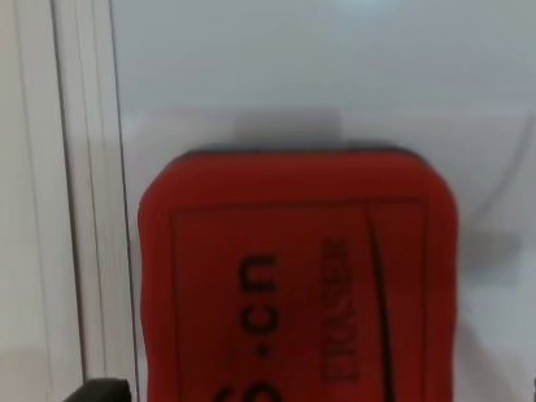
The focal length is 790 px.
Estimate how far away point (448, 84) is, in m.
0.161
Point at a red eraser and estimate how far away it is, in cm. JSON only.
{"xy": [297, 336], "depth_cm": 14.7}
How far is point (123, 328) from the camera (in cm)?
16.5
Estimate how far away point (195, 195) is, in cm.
14.4
